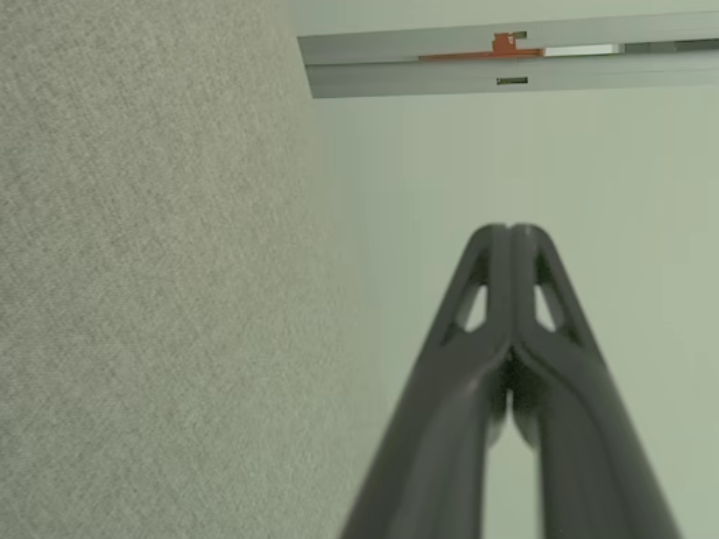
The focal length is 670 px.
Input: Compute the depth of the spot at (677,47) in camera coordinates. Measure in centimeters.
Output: Roughly 64.7 cm
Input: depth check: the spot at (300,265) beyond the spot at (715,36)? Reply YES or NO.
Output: NO
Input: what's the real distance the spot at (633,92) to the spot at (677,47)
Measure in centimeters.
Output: Roughly 6.7 cm
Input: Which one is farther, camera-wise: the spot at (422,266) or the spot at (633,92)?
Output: The spot at (422,266)
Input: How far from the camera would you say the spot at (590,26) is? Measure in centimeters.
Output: Roughly 65.6 cm
